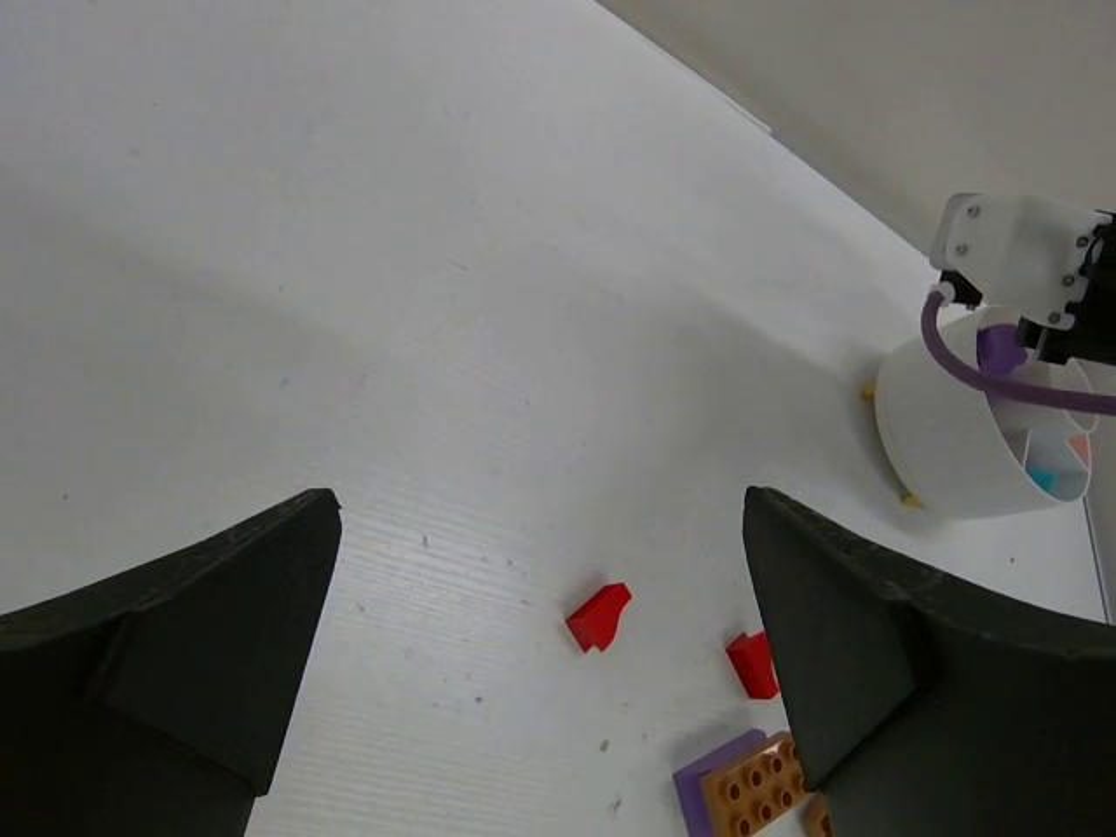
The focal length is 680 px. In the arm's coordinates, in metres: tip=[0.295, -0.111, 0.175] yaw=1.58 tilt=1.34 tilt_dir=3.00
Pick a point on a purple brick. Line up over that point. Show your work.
Purple brick: pixel (687, 780)
Spot straight below the gripper: (333, 603)
Error right in the image ~ 0.180 m
Error up in the image ~ -0.074 m
Image right, in the arm's axes = (cos(yaw), sin(yaw)) = (cos(1.58), sin(1.58)) = (-0.009, 1.000)
Image up, in the arm's axes = (-sin(yaw), cos(yaw)) = (-1.000, -0.009)
Move = error right * image right + error up * image up = 0.180 * (-0.009, 1.000) + (-0.074) * (-1.000, -0.009) = (0.072, 0.181) m
Goal = tip + move = (0.295, -0.111) + (0.072, 0.181) = (0.367, 0.070) m
Distance to move = sqrt(0.072**2 + 0.181**2) = 0.195 m
Lined up to begin with (within 0.02 m)? 0.195 >= 0.02, so no
